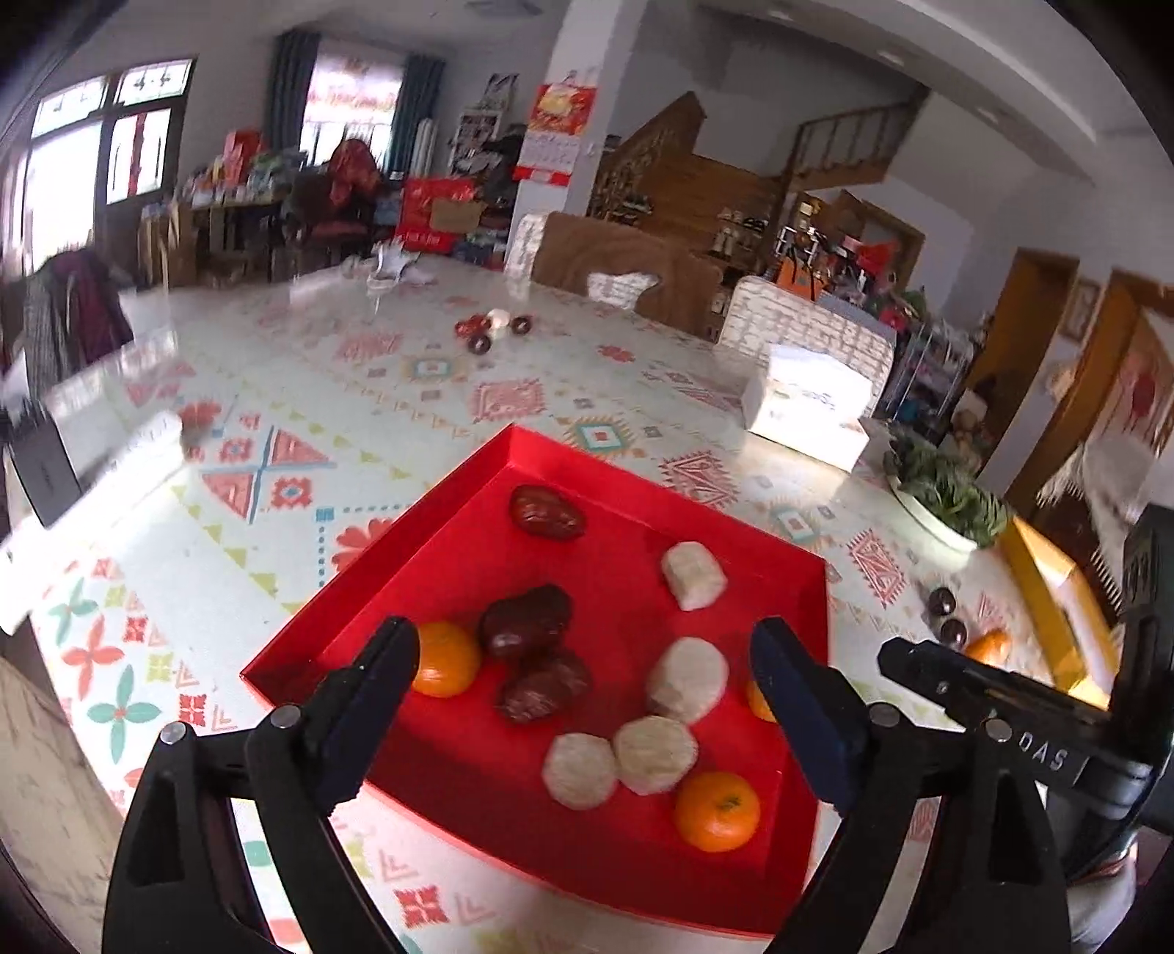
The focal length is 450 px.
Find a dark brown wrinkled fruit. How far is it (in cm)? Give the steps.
Pixel: (540, 511)
Edge pixels: (510, 504), (584, 521)
Size in pixels = √((584 - 510)² + (521 - 504)²) = 76 px
Physical size ≈ 4.5 cm
Distance = focal length · physical size / size in pixels = 450 · 4.5 / 76 = 26.6 cm
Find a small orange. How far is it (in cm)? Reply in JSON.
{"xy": [715, 813], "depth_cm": 13.7}
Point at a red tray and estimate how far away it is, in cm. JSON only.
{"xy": [450, 763], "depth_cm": 15.7}
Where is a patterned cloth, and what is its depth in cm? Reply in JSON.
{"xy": [764, 316], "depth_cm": 86.1}
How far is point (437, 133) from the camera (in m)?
4.94
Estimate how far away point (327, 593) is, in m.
0.17
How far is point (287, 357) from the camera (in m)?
0.38
